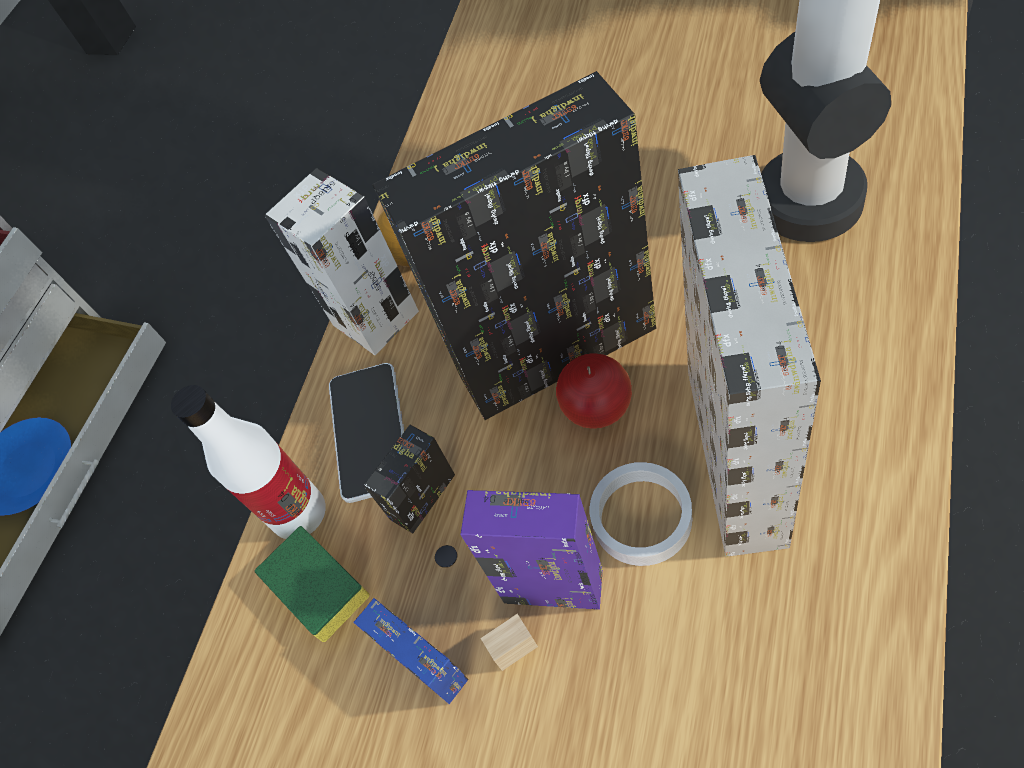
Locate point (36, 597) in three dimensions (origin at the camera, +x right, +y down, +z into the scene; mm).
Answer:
(-978, 439, 1908)

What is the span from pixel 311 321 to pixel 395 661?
140.3cm

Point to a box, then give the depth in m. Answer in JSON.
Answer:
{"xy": [534, 547], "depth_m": 0.713}

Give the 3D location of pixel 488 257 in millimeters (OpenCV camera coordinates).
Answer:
(-19, -105, 768)

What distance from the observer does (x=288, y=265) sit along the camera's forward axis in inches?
88.41

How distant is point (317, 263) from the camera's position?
89.4 cm

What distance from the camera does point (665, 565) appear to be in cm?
84.4

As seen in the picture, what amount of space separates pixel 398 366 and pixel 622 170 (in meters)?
0.364

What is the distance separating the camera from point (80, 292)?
7.650 feet

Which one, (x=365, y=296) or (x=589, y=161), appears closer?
(x=589, y=161)

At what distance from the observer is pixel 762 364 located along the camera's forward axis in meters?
0.593

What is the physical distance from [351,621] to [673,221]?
0.551 metres

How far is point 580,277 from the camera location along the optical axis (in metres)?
0.846

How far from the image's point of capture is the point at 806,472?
0.863m

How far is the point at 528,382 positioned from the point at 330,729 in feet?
1.228

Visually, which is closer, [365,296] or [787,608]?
[787,608]

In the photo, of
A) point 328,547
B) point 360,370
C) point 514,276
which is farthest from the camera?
point 360,370

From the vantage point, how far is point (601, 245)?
82.5cm
